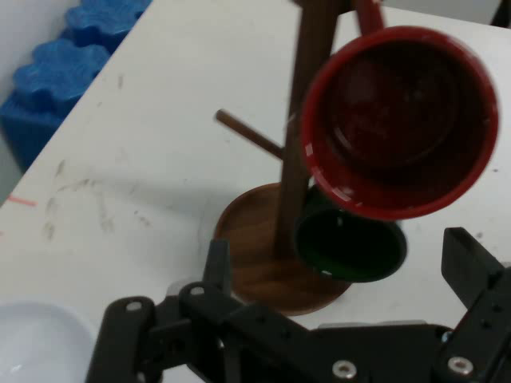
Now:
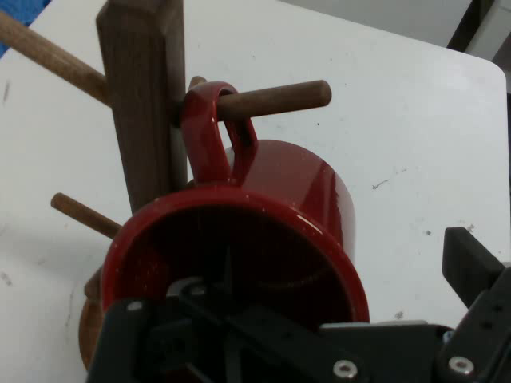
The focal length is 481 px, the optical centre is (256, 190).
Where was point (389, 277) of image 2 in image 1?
[466, 208]
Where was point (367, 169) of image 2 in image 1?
hidden
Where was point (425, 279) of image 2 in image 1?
[499, 209]
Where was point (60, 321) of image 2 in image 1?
[193, 250]
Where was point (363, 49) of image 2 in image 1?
hidden
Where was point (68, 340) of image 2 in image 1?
[201, 263]
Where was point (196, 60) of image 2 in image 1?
[271, 49]
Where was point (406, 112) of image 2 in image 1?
hidden
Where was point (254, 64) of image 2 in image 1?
hidden
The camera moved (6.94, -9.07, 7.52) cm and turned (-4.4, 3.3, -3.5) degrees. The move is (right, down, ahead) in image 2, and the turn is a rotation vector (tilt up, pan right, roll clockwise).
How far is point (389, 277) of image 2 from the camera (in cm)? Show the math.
Match in image 1: (466, 208)
Lens distortion: small
Corrected for the turn = (466, 208) rotated by (4.4, -3.3, 3.5) degrees = (433, 183)
Shift in y = 183 - 277 = -94 px
Pixels from centre = 183 - 190 = -7 px
Depth = (focal length · move down - pixels from centre · move ahead) / shift = (481 · (-9.07) - (-7) · 7.52) / (-94) = (-4362.67 - (-52.64)) / (-94) = -4310.03 / (-94) = 45.9 cm
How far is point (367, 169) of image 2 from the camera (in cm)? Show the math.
Match in image 1: hidden, so can't triangulate
Estimated depth ≈ 52.2 cm
